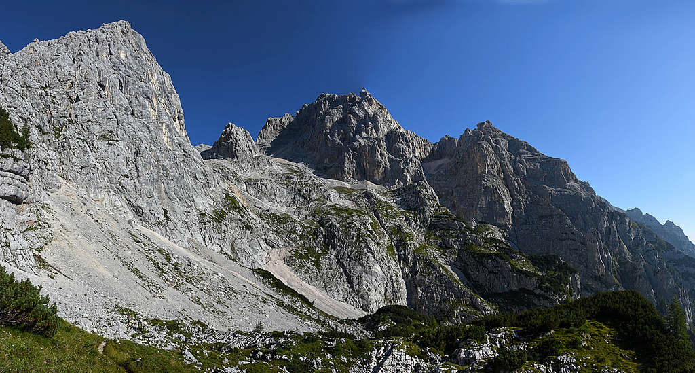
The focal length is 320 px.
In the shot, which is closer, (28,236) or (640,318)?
(640,318)

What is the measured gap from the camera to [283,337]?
4053cm

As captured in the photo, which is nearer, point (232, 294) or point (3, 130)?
point (3, 130)

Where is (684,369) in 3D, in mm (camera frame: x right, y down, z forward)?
(27617, 15018, 26219)

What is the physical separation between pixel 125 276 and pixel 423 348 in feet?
156

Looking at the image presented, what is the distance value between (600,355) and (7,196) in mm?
76596

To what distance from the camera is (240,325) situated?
60500mm

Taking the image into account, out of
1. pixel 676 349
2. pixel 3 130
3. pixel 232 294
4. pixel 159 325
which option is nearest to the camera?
pixel 676 349

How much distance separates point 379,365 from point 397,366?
1963mm

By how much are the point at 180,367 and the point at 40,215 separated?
46639mm

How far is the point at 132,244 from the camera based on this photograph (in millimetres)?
67812

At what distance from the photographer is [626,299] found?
3625 cm

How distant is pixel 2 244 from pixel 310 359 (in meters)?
39.8

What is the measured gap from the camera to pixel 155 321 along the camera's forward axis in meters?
38.8

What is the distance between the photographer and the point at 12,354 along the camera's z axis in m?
15.3

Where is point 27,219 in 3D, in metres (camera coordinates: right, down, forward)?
(-47.61, 4.95, 47.59)

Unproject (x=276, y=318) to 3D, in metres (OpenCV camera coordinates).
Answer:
(-16.57, 30.76, 74.75)

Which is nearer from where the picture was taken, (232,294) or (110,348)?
(110,348)

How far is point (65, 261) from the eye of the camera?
45625 mm

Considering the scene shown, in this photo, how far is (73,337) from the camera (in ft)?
68.2

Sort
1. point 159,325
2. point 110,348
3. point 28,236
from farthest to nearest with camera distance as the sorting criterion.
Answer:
1. point 28,236
2. point 159,325
3. point 110,348

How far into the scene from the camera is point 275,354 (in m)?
35.4

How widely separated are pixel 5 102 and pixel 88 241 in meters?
39.1
